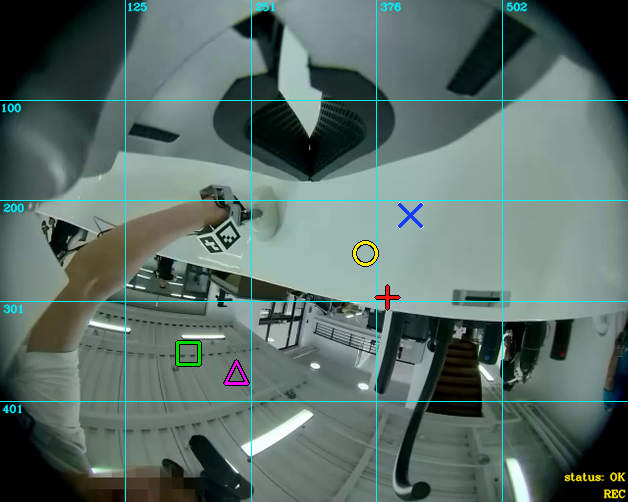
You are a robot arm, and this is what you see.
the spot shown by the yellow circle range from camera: 30 cm
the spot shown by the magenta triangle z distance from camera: 242 cm
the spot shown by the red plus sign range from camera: 26 cm
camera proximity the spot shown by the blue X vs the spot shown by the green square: The spot shown by the blue X
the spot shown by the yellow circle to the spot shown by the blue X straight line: 12 cm
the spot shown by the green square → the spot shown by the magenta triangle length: 123 cm
